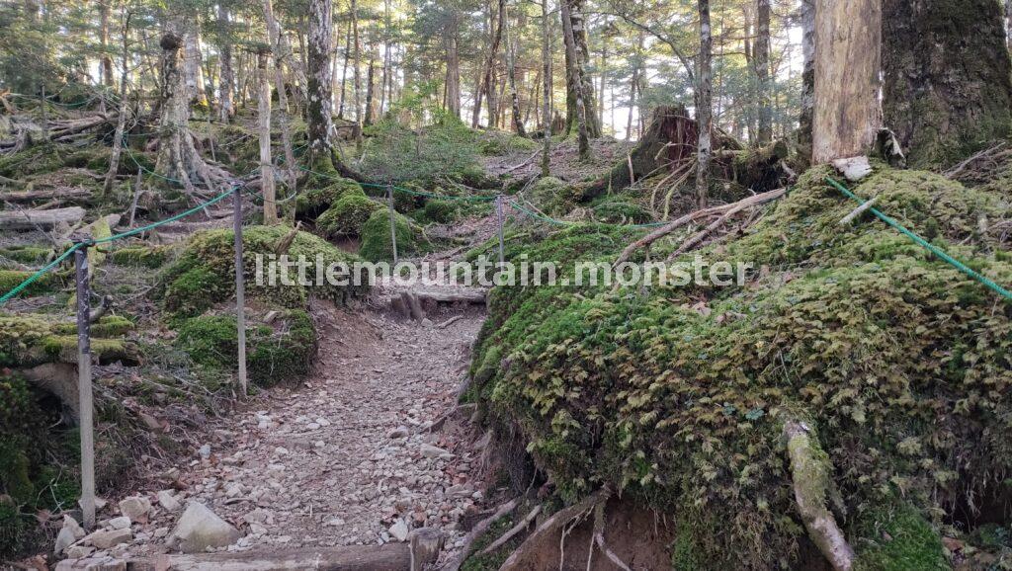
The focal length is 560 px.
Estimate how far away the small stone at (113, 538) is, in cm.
332.8
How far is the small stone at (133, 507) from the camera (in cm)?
359.2
